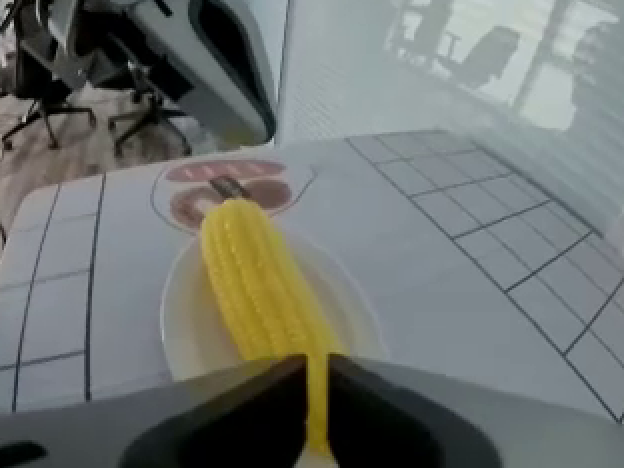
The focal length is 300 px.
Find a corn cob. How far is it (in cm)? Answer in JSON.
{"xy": [271, 313], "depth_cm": 13.6}
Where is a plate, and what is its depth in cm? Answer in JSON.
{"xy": [195, 339], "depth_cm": 15.6}
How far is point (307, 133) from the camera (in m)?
1.020
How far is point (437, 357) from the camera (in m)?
0.173
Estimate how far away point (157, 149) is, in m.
1.526
